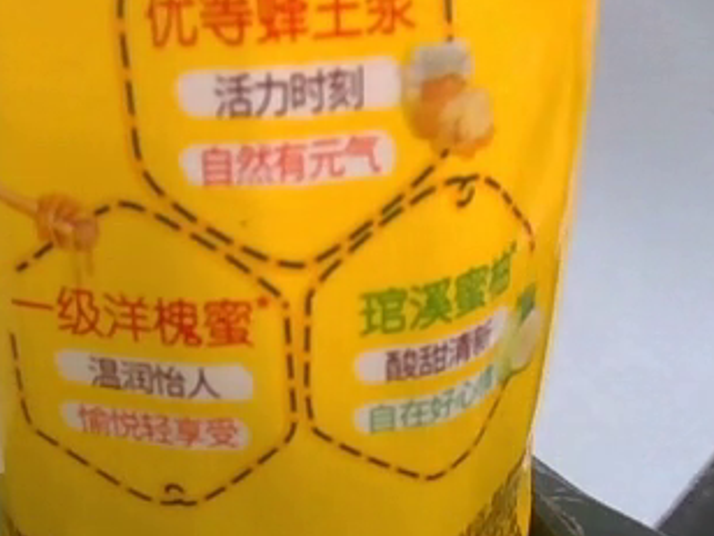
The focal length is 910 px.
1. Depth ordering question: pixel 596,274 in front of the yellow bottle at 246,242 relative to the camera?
No.
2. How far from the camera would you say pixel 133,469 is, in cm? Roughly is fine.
7 centimeters.
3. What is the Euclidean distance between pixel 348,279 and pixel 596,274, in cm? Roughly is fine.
24 centimeters.
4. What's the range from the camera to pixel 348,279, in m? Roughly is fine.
0.06 meters.
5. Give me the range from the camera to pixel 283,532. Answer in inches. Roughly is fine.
3 inches.
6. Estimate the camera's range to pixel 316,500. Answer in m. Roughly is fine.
0.07 meters.
